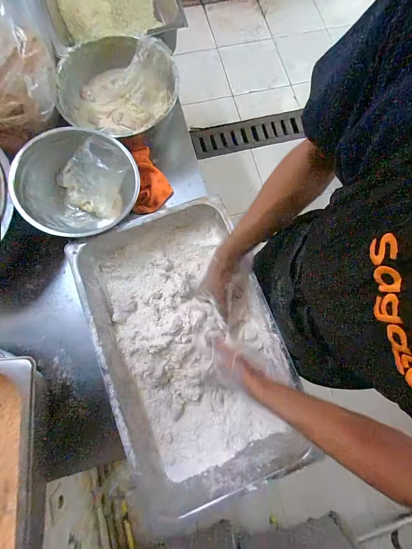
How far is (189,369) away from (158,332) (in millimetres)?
101

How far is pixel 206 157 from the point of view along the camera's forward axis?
1.491 m

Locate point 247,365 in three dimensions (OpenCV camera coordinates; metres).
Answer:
(0.070, 0.155, 0.440)

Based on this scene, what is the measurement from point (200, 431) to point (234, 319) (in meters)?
0.236

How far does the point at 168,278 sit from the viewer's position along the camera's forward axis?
577mm

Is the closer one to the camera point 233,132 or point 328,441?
point 328,441

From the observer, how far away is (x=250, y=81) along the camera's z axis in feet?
5.250

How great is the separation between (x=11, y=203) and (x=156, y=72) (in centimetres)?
42.9

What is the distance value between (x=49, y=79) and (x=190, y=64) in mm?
1554

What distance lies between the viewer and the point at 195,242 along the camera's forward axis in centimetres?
58.4

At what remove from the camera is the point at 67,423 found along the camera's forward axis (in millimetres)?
463

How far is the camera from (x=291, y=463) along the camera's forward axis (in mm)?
442

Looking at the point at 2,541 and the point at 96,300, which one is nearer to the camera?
the point at 2,541

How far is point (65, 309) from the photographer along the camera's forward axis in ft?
1.867

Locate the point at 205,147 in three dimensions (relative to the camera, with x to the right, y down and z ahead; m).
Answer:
(-0.006, -0.750, 1.491)

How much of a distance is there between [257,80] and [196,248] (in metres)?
1.603

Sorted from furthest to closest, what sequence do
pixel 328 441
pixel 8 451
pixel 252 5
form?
pixel 252 5 > pixel 8 451 > pixel 328 441

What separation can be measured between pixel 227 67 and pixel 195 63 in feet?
0.877

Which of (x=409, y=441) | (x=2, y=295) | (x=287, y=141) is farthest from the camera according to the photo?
(x=287, y=141)

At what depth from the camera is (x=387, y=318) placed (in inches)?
7.47

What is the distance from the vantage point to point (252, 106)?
67.34 inches

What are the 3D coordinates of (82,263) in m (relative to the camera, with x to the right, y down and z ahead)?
(-0.240, -0.022, 0.493)

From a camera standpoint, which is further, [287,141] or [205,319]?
[287,141]
